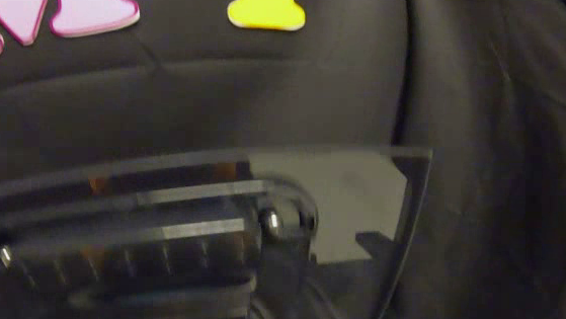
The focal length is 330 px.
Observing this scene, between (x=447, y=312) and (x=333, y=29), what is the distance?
2.395 ft

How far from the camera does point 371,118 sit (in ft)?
2.462

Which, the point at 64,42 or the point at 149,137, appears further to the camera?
the point at 149,137

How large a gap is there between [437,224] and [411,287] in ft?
0.624

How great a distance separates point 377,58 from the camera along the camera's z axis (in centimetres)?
70.2

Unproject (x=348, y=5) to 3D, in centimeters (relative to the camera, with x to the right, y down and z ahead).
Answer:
(17.8, -39.5, 63.6)

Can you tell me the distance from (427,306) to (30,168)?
0.933 meters

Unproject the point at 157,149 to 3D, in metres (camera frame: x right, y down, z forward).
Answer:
(-0.233, -0.026, 0.585)

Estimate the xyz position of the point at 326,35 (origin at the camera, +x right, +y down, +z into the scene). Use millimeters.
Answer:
(111, -298, 638)

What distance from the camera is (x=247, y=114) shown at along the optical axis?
632mm

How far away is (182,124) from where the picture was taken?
58.7 cm

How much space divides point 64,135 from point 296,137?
0.458 metres

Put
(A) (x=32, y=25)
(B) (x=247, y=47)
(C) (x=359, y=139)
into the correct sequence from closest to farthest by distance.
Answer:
(A) (x=32, y=25) < (B) (x=247, y=47) < (C) (x=359, y=139)

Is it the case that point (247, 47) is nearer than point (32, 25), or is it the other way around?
point (32, 25)

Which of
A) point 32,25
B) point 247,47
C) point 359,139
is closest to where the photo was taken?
point 32,25

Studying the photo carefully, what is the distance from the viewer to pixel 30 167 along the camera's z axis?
0.483m

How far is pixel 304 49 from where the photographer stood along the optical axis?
0.629 m

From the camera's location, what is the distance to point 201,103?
58.8 centimetres

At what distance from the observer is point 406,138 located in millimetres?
719

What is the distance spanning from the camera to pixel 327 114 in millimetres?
701

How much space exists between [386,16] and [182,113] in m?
0.551

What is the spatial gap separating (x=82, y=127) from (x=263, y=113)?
1.131 ft
